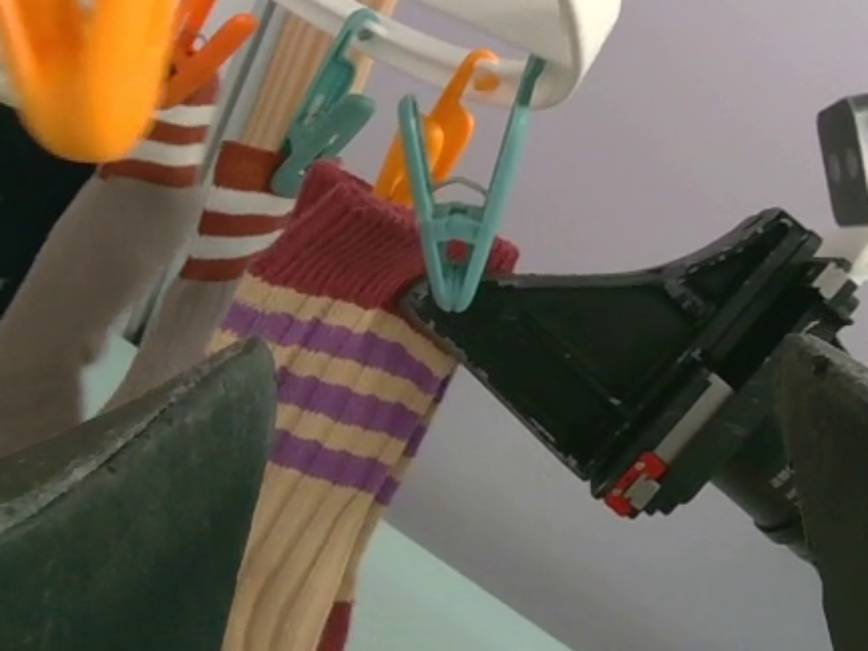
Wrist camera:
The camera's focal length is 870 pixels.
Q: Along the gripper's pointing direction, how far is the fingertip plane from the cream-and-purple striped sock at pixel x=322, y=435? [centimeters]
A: 5.5
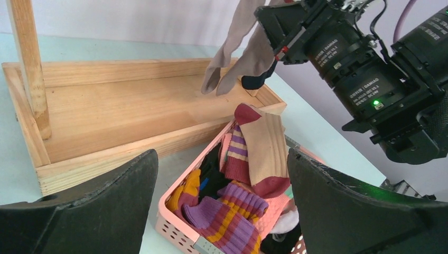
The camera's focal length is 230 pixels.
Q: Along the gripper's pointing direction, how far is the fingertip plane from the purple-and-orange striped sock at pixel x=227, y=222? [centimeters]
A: 2.0
